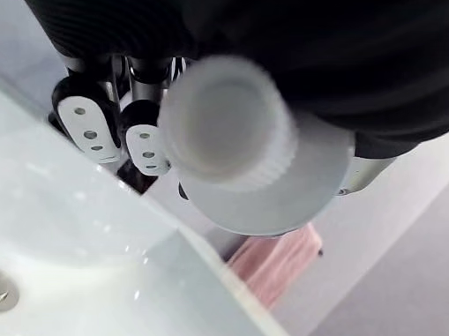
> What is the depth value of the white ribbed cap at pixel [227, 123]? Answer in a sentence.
I'd say 0.063 meters.
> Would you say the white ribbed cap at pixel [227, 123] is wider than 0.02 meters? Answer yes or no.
yes
